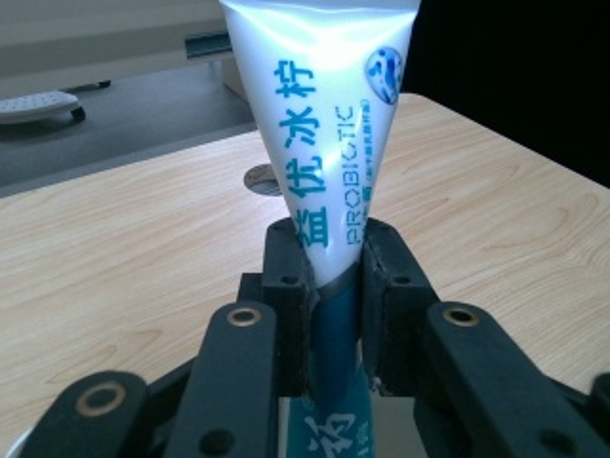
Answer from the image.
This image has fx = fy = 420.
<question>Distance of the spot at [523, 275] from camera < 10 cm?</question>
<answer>No</answer>
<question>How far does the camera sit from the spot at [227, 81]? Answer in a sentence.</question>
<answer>The camera sees the spot at [227, 81] at a depth of 205.5 cm.</answer>
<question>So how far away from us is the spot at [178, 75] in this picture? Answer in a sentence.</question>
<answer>The image puts the spot at [178, 75] at a depth of 214.7 cm.</answer>
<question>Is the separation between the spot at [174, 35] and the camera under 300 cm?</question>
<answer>Yes</answer>
